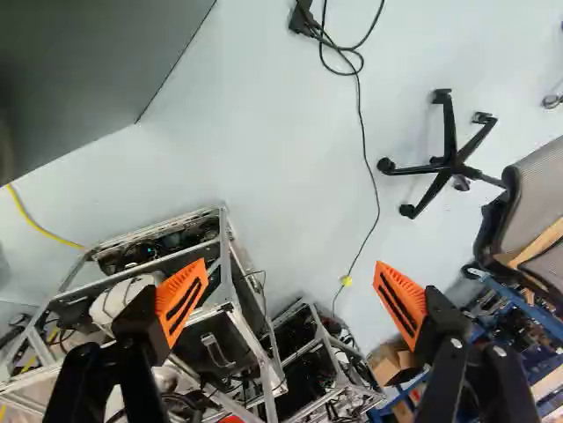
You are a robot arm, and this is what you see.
The point at 448,174 and the point at 427,76: distance, in centimetres?

45.1 cm

Guess how far the point at 491,397 is from the lens. In centimetres, please.

9.1 cm

In this picture, how far from the camera is the point at 381,82, in centimetres?

85.7 cm

In terms of distance from the camera, does the point at 440,277 exceed the point at 146,229?

yes

Depth of the point at 175,219 from the viewer, in centimetres?

84.3 cm

What's the distance to the point at 427,76 from the camera position, in centimetres?

89.6 cm

